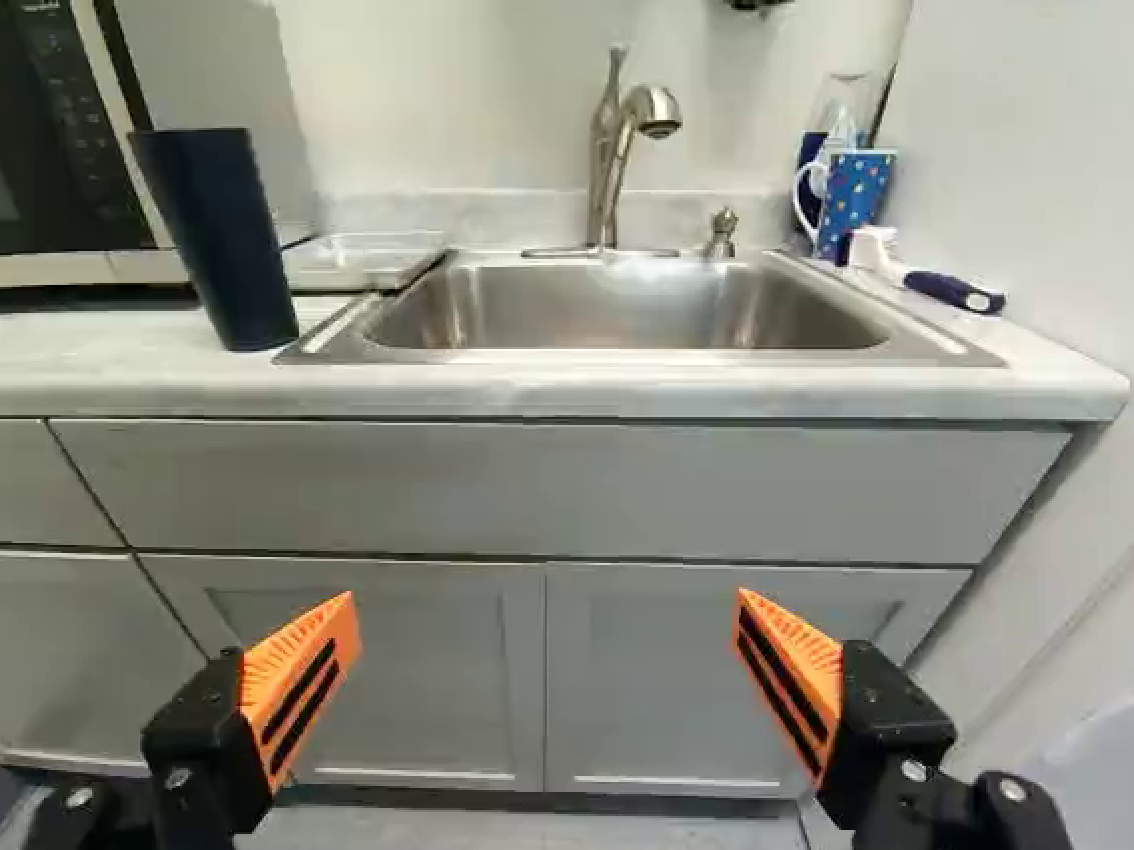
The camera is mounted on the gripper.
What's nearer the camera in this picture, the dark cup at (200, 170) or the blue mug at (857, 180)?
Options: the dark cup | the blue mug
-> the dark cup
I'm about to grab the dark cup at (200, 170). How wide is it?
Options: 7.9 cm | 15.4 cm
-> 7.9 cm
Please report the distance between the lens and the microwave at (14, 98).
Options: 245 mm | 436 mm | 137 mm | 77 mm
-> 436 mm
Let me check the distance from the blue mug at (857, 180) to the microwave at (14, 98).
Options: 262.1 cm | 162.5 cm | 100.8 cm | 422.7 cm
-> 100.8 cm
